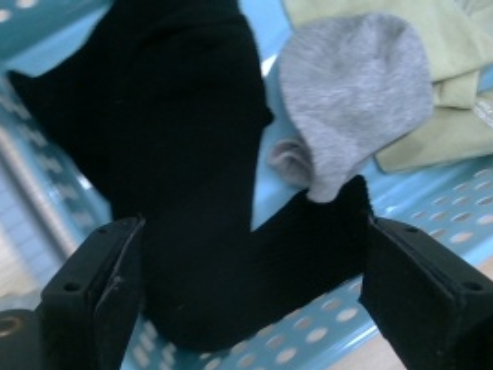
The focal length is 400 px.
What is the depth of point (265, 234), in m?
0.219
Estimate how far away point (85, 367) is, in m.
0.071
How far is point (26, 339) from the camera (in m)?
0.063
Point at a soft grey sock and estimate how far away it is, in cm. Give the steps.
Position in the image: (354, 65)
Edges: (274, 148), (413, 30)
Apparent span = sqrt((413 - 274)^2 + (148 - 30)^2) = 182 px
True span: about 8.9 cm
Depth = focal length * true span / apparent span = 400 * 8.9 / 182 = 19.6 cm
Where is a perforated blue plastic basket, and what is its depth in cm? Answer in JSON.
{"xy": [477, 201], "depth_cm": 19.1}
